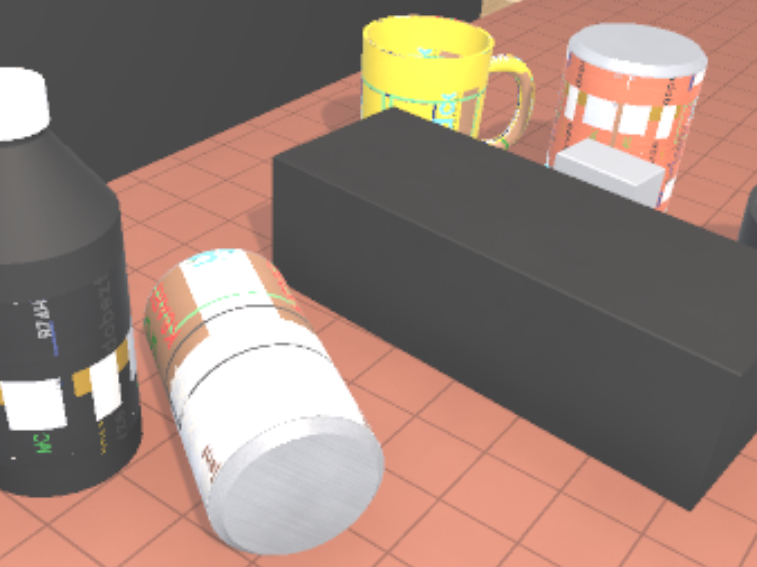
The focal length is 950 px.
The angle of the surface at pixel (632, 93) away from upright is 0°.
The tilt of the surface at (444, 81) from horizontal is 88°.
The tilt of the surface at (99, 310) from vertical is 0°.
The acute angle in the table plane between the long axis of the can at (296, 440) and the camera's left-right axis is 68°.
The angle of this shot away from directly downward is 57°.
